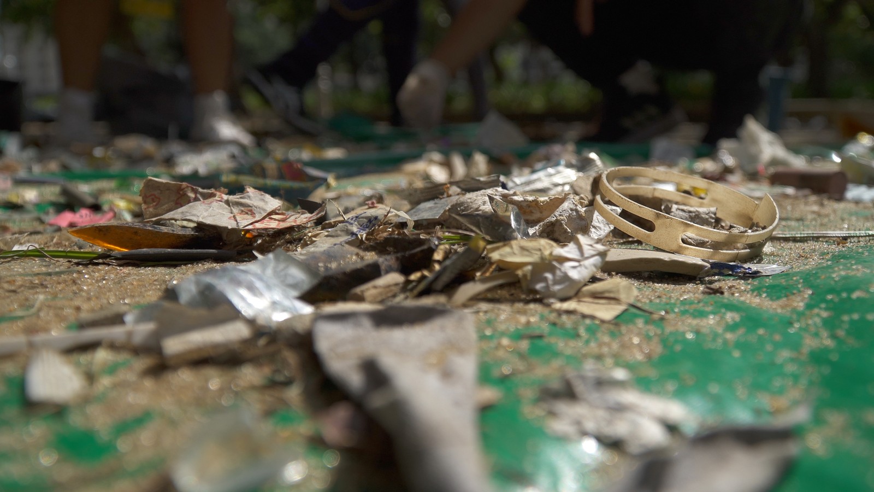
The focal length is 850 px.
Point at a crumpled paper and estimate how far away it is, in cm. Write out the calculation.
Pixel: (217, 208)
Edge pixels: (140, 195), (322, 215)
Span in the image = sqrt((322 - 140)**2 + (215 - 195)**2) = 183 px
Actual span ~ 6.5 cm
Distance = focal length * actual span / span in the image = 850 * 6.5 / 183 = 30.2 cm
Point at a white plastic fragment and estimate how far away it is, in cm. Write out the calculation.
Pixel: (614, 413)
Edge pixels: (547, 398), (694, 425)
Span in the image = sqrt((694 - 547)**2 + (425 - 398)**2) = 149 px
Actual span ~ 3.3 cm
Distance = focal length * actual span / span in the image = 850 * 3.3 / 149 = 18.8 cm
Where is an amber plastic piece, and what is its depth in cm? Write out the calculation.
Pixel: (135, 236)
Edge pixels: (68, 231), (202, 238)
Span in the image = sqrt((202 - 68)**2 + (238 - 231)**2) = 134 px
Actual span ~ 4.6 cm
Distance = focal length * actual span / span in the image = 850 * 4.6 / 134 = 29.2 cm
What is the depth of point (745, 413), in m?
0.188
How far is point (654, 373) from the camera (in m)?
0.200
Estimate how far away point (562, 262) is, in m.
0.242
